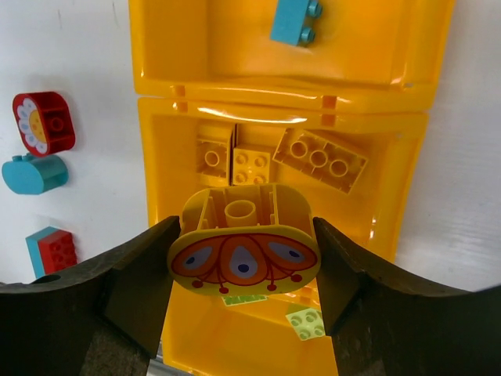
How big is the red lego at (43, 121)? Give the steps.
Actual span ≈ 6.0 cm
Endpoints: (36, 93), (52, 153)
Span in the image = sqrt((52 - 36)^2 + (153 - 93)^2) = 62 px
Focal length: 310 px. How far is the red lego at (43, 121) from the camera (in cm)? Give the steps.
Distance from the camera = focal length * actual span / span in the image = 310 * 6.0 / 62 = 30.0 cm
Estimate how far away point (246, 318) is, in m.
0.323
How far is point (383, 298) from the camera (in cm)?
6.5
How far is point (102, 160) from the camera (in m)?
0.328
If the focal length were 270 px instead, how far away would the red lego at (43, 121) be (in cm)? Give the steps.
Distance from the camera = focal length * actual span / span in the image = 270 * 6.0 / 62 = 26.1 cm
